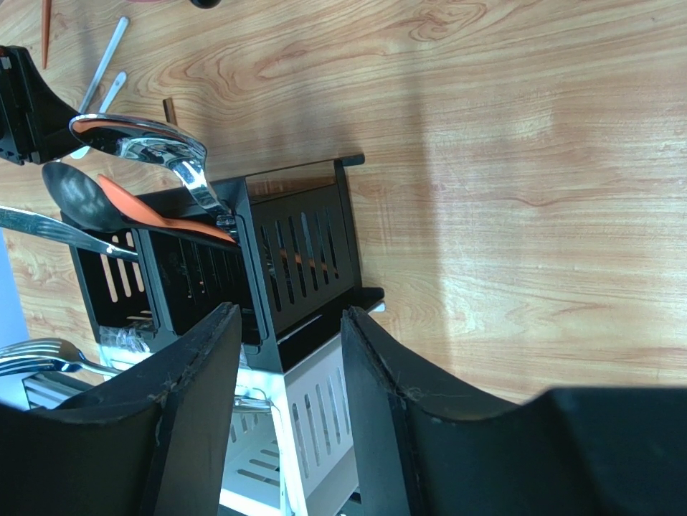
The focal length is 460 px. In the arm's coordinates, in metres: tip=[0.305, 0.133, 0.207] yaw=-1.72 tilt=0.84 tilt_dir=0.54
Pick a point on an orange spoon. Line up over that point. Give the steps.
Orange spoon: pixel (134, 209)
Where the gripper would land: (463, 217)
Gap right in the image ≈ -0.126 m
Gap up in the image ≈ 0.016 m
Image right, in the arm's axes = (cos(yaw), sin(yaw)) = (cos(-1.72), sin(-1.72)) = (-0.149, -0.989)
Image up, in the arm's axes = (-sin(yaw), cos(yaw)) = (0.989, -0.149)
Move = gap right · image right + gap up · image up = -0.126 · (-0.149, -0.989) + 0.016 · (0.989, -0.149) = (0.035, 0.122) m
Goal = tip + move = (0.305, 0.133) + (0.035, 0.122) = (0.340, 0.255) m
Length of the move = √(0.035² + 0.122²) = 0.127 m
Lined up before the move (within 0.02 m)? 0.127 ≥ 0.02, so no
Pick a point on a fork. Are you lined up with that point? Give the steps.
Fork: pixel (48, 354)
Where the gripper would land: (463, 217)
Gap right in the image ≈ -0.233 m
Gap up in the image ≈ -0.096 m
Image right, in the arm's axes = (cos(yaw), sin(yaw)) = (cos(-1.72), sin(-1.72)) = (-0.149, -0.989)
Image up, in the arm's axes = (-sin(yaw), cos(yaw)) = (0.989, -0.149)
Move = gap right · image right + gap up · image up = -0.233 · (-0.149, -0.989) + (-0.096) · (0.989, -0.149) = (-0.060, 0.245) m
Goal = tip + move = (0.305, 0.133) + (-0.060, 0.245) = (0.245, 0.378) m
Length of the move = √((-0.060)² + 0.245²) = 0.252 m
Lined up (within 0.02 m)? 0.252 ≥ 0.02, so no
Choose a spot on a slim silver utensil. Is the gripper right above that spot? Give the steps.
Slim silver utensil: pixel (16, 219)
Where the gripper would land: (463, 217)
Gap right in the image ≈ -0.248 m
Gap up in the image ≈ 0.000 m
Image right, in the arm's axes = (cos(yaw), sin(yaw)) = (cos(-1.72), sin(-1.72)) = (-0.149, -0.989)
Image up, in the arm's axes = (-sin(yaw), cos(yaw)) = (0.989, -0.149)
Move = gap right · image right + gap up · image up = -0.248 · (-0.149, -0.989) + 0.000 · (0.989, -0.149) = (0.037, 0.245) m
Goal = tip + move = (0.305, 0.133) + (0.037, 0.245) = (0.342, 0.378) m
Length of the move = √(0.037² + 0.245²) = 0.248 m
Lined up (within 0.02 m)? 0.248 ≥ 0.02, so no
